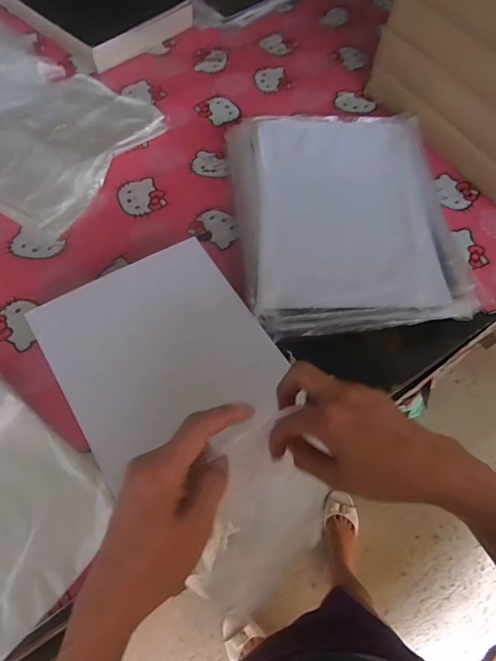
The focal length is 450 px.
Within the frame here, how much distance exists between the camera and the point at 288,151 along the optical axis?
2.496ft

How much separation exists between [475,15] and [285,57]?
419 mm

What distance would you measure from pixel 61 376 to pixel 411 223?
0.541 m

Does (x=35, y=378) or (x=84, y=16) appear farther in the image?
(x=84, y=16)

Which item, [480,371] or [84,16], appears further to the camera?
[480,371]

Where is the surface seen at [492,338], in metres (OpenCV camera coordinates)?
(0.791, 0.027, 1.467)

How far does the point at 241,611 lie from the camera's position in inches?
47.93

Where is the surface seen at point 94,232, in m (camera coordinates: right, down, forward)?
(-0.244, -0.156, 0.729)

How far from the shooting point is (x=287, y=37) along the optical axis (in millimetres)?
1022

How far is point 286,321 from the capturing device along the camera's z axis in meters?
0.612

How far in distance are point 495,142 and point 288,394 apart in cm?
61.4

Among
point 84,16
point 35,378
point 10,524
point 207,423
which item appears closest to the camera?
point 207,423

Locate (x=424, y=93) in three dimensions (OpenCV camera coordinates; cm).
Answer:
(30.8, -41.2, 79.7)

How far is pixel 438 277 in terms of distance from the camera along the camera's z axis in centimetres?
64.2

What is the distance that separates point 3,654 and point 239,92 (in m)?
0.966

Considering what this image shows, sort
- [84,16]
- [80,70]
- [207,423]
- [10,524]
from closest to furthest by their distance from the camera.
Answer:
[207,423], [10,524], [80,70], [84,16]

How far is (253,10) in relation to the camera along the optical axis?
1068 mm

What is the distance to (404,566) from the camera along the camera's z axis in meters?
1.276

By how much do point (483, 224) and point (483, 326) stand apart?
7.77 inches

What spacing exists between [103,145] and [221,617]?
1.215m

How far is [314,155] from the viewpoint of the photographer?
75.5 centimetres

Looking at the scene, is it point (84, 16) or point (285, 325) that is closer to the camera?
point (285, 325)

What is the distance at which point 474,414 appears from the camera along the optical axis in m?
1.582
